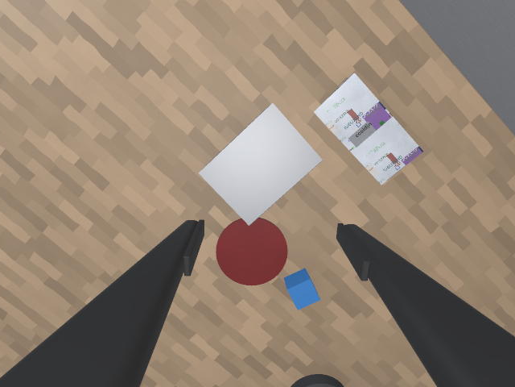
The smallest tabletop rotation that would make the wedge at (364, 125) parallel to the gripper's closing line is 44 deg.
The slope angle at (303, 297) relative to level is 0 deg.
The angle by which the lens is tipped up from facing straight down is 12 deg.
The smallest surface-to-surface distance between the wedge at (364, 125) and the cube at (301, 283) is 0.140 meters.
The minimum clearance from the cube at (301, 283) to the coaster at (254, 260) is 0.010 meters.
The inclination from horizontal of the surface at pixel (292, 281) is 89 deg.
